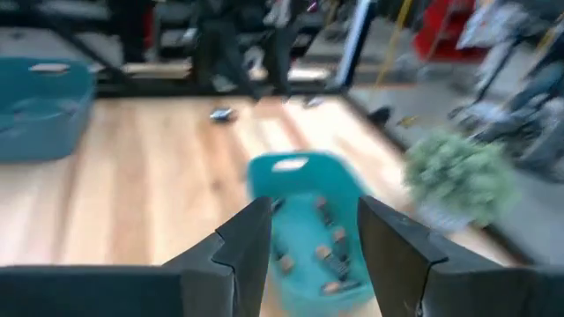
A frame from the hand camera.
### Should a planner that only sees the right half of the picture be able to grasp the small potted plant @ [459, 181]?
yes

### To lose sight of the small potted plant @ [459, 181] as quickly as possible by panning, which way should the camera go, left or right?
left

